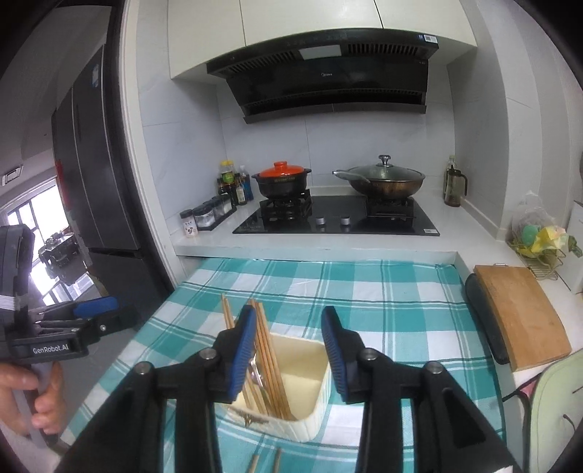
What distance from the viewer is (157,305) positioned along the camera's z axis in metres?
1.027

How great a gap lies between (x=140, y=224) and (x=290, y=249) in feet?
2.006

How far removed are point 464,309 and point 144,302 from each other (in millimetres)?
1421

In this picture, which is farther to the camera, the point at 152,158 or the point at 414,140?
the point at 414,140

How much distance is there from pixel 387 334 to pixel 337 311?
0.133 meters

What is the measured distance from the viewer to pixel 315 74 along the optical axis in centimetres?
71.5

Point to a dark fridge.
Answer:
[91, 175]

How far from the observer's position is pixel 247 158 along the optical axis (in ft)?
3.851

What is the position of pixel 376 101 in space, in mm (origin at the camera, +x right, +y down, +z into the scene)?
(398, -675, 780)

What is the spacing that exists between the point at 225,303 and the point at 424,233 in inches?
25.52

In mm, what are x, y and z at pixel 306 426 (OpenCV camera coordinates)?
(22, 208, 206)

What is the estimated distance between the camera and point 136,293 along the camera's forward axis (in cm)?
106.3

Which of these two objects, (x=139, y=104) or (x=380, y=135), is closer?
(x=139, y=104)

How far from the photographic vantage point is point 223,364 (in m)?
0.083

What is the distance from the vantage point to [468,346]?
325mm

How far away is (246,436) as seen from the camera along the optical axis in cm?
26.8

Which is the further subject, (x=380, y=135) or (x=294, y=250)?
(x=380, y=135)

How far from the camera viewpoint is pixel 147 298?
1.031m
